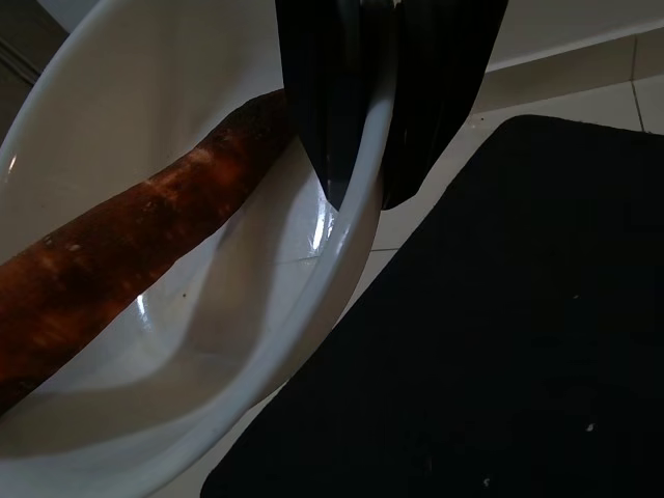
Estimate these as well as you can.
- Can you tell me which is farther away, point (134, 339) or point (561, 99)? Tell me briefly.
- Farther: point (561, 99)
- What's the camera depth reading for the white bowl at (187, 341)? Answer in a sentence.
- That's 14.4 centimetres.
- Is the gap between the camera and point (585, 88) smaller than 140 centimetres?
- yep
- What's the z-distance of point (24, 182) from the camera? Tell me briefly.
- Roughly 15.6 centimetres.
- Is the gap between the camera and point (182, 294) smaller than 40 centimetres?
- yep
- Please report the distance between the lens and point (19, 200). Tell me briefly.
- Somewhere near 15.5 centimetres.
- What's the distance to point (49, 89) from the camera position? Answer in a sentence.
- It's about 15.1 centimetres away.
